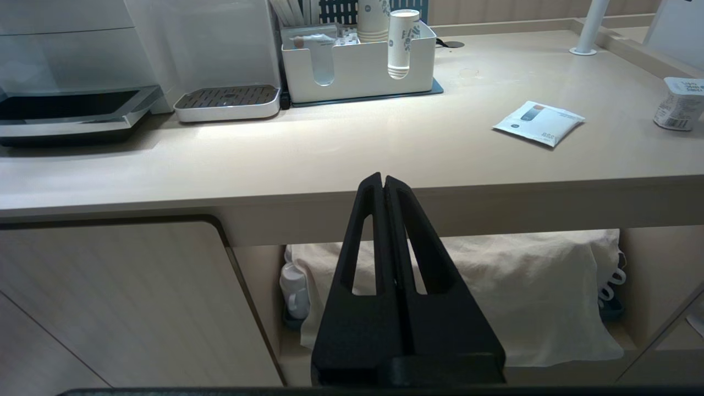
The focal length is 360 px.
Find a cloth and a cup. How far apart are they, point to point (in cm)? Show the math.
Cloth: at (529, 273), depth ≈ 76.5 cm
Cup: at (367, 26), depth ≈ 67.9 cm
Gap across the image ≈ 60.2 cm
Depth gap = 76.5 − 67.9 = 8.6 cm
Distance = √(gap across the image² + depth gap²) = √(60.2² + 8.6²) = 60.8 cm
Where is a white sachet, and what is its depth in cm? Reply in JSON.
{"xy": [541, 122], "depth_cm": 57.7}
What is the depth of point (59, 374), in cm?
80.9
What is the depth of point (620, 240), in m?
0.820
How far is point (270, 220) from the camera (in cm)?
51.0
